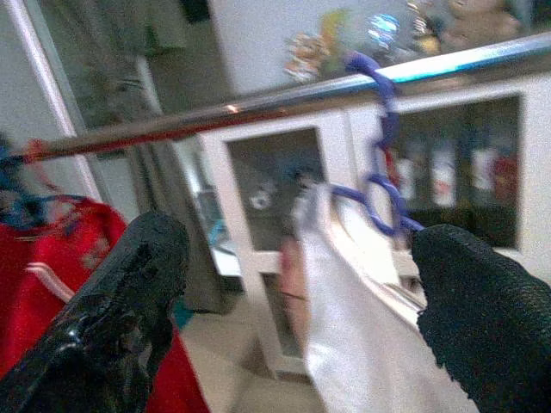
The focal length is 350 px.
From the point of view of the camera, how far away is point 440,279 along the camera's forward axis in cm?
9.0

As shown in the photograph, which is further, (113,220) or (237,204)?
(237,204)

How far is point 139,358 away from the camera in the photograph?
0.222 feet

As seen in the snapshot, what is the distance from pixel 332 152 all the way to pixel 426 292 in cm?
66.0

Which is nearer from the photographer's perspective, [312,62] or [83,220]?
[83,220]

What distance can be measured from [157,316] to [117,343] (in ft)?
0.04

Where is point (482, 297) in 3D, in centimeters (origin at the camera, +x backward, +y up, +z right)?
(-7.5, -2.1, 4.4)

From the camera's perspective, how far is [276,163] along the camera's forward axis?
2.769 feet

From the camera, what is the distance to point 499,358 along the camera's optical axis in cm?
6.9

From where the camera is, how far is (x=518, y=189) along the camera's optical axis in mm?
649

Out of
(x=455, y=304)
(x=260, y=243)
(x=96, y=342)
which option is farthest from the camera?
(x=260, y=243)

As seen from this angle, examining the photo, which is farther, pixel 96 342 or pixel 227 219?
pixel 227 219

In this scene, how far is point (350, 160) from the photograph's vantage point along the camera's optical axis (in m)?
0.73

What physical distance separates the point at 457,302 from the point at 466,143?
69.8 centimetres

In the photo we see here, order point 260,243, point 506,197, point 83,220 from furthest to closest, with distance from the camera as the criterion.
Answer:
1. point 260,243
2. point 506,197
3. point 83,220

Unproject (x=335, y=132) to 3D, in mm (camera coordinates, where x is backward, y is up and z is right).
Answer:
(-721, 142, 124)

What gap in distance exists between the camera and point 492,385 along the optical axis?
7.1 centimetres

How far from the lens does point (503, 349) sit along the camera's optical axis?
0.221ft

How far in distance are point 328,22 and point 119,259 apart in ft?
3.17

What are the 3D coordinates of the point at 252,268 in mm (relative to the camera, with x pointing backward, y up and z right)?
(-931, -180, -60)

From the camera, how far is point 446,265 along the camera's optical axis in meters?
0.09

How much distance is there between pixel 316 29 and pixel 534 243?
708mm
